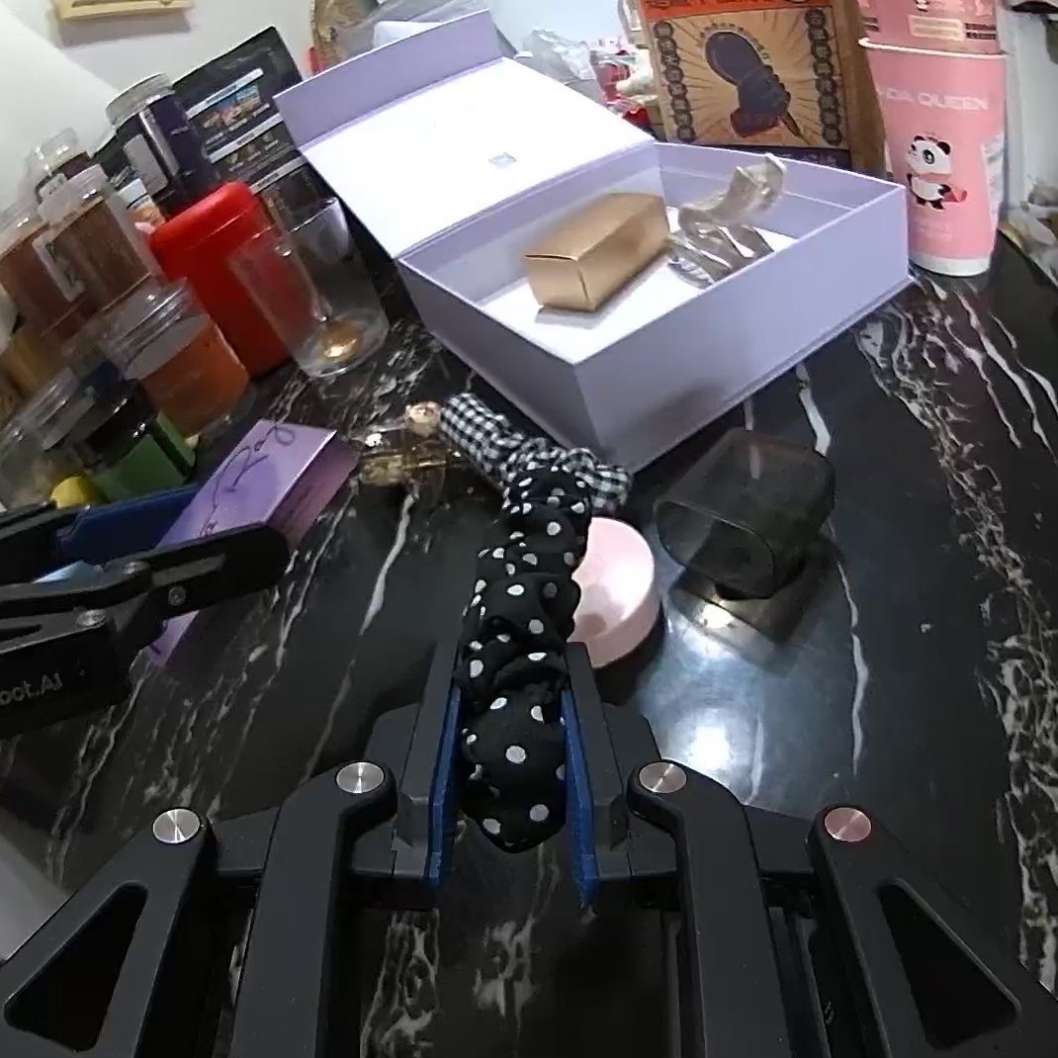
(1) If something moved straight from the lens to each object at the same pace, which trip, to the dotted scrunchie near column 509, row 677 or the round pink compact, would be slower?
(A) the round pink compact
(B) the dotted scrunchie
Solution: A
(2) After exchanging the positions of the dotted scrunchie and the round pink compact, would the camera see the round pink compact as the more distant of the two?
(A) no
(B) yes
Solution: A
